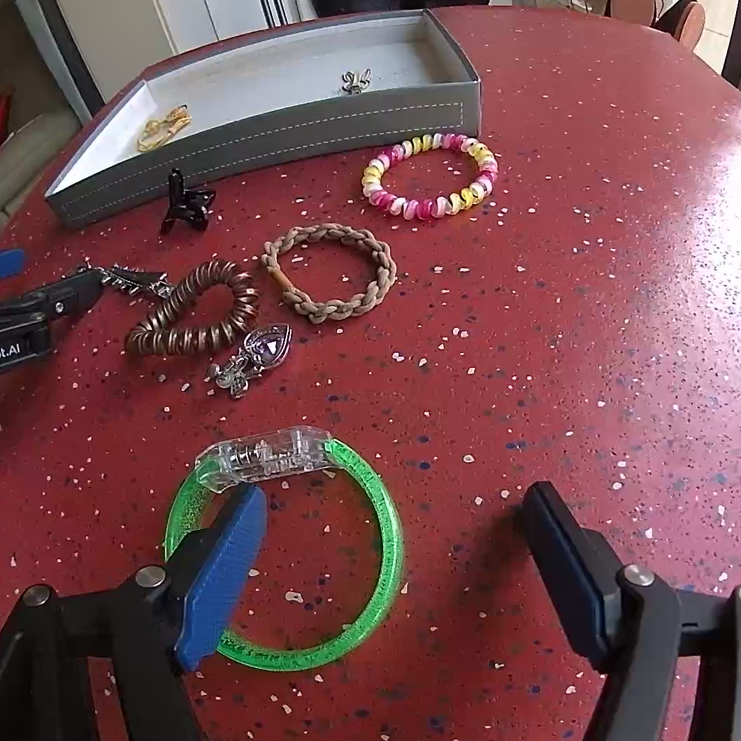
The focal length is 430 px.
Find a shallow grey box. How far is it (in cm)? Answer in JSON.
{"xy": [265, 101], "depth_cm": 27.3}
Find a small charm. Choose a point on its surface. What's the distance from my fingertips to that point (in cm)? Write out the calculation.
Where the fingertips would meet: at (395, 497), depth: about 12.9 cm
Small charm: at (265, 347), depth: about 15.7 cm
Forward = object depth - fingertip depth = 15.7 - 12.9 = 2.8 cm
Right of the fingertips: about -4.9 cm
Down from the fingertips: about -4.8 cm
Distance = sqrt(forward^2 + right^2 + down^2) = sqrt(2.8^2 + (-4.9)^2 + (-4.8)^2) = 7.4 cm
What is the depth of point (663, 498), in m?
0.118
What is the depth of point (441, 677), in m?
0.103
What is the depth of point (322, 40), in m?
0.309
